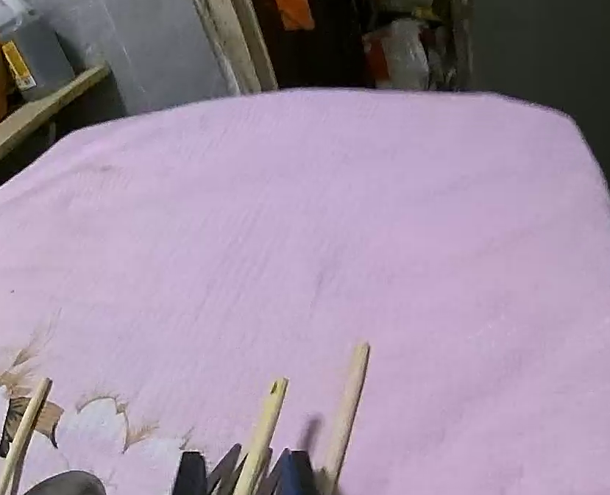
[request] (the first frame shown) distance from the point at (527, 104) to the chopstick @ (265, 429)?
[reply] 11.3 inches or so.
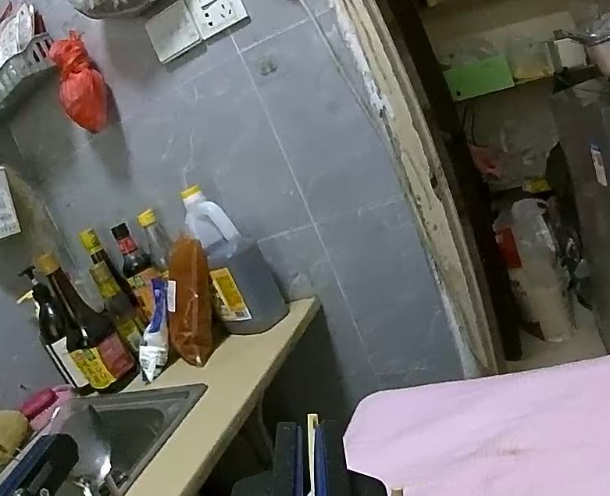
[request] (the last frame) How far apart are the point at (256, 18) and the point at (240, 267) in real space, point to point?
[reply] About 15.2 inches, straight-line.
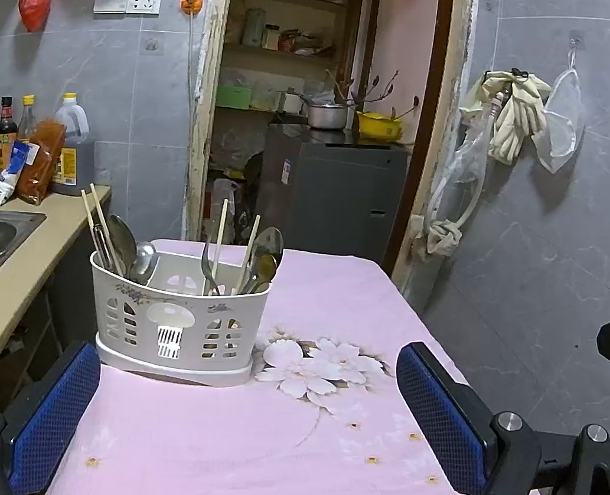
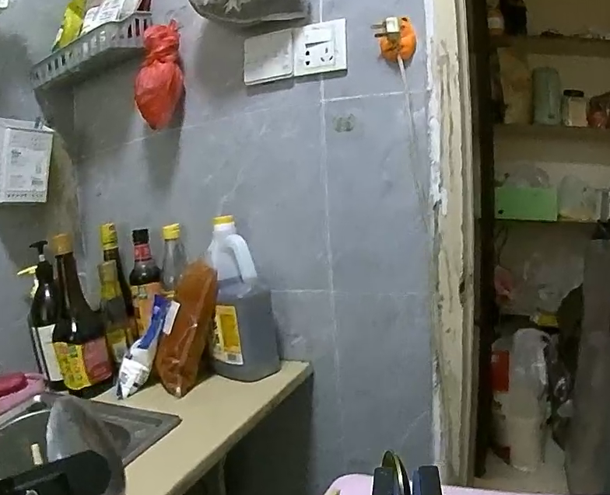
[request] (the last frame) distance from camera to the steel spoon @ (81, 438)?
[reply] Approximately 6.9 inches.
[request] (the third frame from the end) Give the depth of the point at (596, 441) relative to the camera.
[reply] The depth is 11.8 inches.
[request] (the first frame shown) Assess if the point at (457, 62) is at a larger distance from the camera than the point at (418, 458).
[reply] Yes.
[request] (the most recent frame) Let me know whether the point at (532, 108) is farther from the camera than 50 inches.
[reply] Yes.
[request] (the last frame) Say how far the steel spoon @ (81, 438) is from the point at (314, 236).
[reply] That's roughly 23.4 inches.
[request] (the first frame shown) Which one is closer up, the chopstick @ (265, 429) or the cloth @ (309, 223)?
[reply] The closer one is the chopstick.
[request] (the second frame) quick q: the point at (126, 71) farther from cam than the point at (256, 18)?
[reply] Yes.
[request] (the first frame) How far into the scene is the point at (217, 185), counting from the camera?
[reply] It's about 10.0 inches away.
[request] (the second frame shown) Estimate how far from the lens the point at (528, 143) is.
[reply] It's roughly 68.2 inches from the lens.
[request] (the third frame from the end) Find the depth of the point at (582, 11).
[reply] Its depth is about 60.1 inches.
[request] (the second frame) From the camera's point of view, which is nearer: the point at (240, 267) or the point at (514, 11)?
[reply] The point at (240, 267) is the nearer one.
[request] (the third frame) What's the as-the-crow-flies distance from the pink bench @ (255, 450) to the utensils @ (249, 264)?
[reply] About 7.7 inches, straight-line.
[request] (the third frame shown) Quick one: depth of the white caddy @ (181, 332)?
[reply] Somewhere near 13.4 inches.
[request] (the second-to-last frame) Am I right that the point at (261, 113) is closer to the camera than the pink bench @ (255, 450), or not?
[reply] No.
